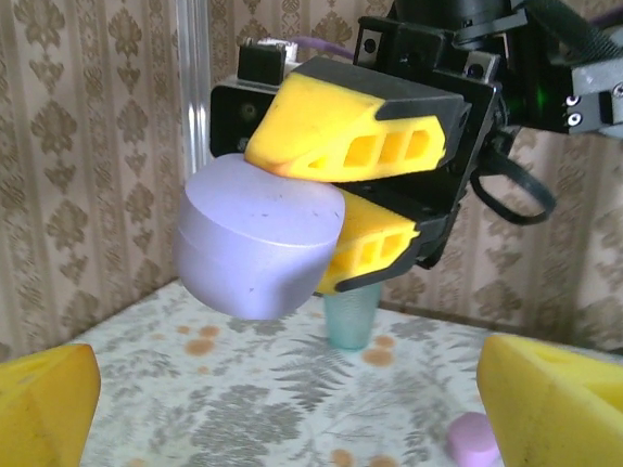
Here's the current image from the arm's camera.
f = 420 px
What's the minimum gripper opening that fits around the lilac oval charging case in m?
Width-wise, the lilac oval charging case comes in at 0.037 m.
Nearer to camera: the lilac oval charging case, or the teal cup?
Comparing how far the lilac oval charging case and the teal cup are from the camera, the nearer is the lilac oval charging case.
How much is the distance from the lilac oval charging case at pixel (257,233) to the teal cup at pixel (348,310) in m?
From the lilac oval charging case at pixel (257,233) to the teal cup at pixel (348,310) it is 0.483 m.
